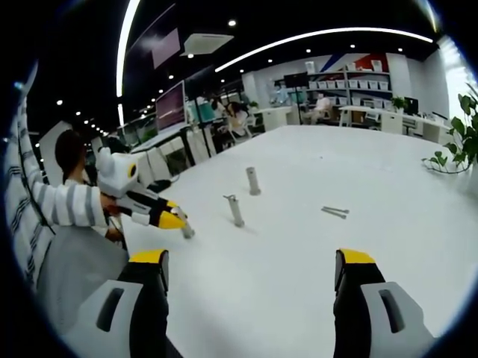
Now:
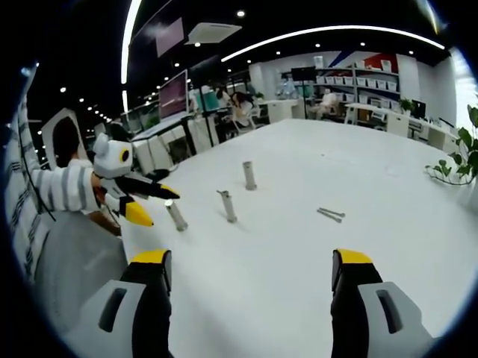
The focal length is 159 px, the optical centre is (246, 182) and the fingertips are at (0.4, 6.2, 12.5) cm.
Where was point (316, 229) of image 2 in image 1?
[321, 227]
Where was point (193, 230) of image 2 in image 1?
[201, 237]
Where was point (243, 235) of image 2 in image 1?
[249, 238]
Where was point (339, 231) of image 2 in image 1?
[343, 228]
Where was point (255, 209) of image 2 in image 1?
[261, 212]
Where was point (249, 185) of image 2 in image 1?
[253, 190]
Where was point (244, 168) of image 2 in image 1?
[248, 173]
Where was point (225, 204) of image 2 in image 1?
[233, 208]
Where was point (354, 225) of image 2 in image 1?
[357, 221]
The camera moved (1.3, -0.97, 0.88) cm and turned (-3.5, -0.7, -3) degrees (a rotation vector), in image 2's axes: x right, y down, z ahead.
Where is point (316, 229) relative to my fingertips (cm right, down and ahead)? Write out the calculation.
In image 1: (321, 227)
Lens distortion: too large to triangulate
Estimated depth ≈ 23.6 cm
Right of the camera ≈ 11.4 cm
Down from the camera ≈ 7.7 cm
Offset = (right, down, depth) - fingertips = (11.4, 7.7, 23.6) - (0.4, 6.2, 12.5) = (11.0, 1.5, 11.1) cm
Between the fingers? no
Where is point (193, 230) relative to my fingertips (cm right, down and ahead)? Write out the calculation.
In image 1: (201, 237)
Lens distortion: small
Without the rotation = (201, 237) rotated by (3.5, 0.7, 3) degrees = (201, 224)
Parallax in x = 201 - 193 = 8 px, too small to triangulate
Estimated depth ≈ 28.0 cm
Right of the camera ≈ -10.2 cm
Down from the camera ≈ 9.2 cm
Offset = (right, down, depth) - fingertips = (-10.2, 9.2, 28.0) - (0.4, 6.2, 12.5) = (-10.6, 3.0, 15.5) cm
Between the fingers? no
